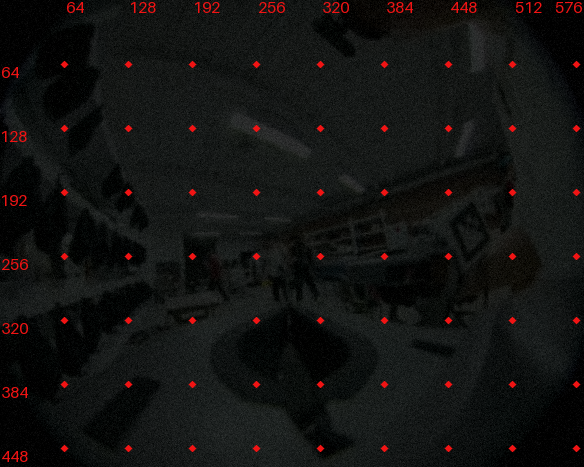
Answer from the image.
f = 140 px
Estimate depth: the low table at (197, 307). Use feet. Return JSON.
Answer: {"result_ft": 4.4}
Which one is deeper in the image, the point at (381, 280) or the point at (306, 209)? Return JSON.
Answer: {"result": "point at (306, 209)"}
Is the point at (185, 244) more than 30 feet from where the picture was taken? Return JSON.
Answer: {"result": false}
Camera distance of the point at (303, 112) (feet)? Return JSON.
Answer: {"result_ft": 4.9}
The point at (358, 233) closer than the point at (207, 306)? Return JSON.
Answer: {"result": false}
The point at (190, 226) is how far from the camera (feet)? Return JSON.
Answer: {"result_ft": 15.4}
